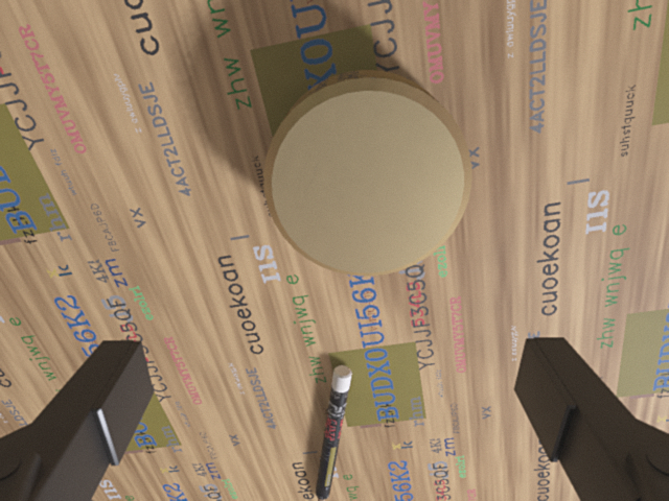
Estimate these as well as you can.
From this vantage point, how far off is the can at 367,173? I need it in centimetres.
17.6cm

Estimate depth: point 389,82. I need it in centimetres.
16.2cm

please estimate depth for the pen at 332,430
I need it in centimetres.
28.0cm

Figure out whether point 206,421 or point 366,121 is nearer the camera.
Point 366,121

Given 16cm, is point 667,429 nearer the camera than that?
No

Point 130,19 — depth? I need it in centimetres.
18.4cm

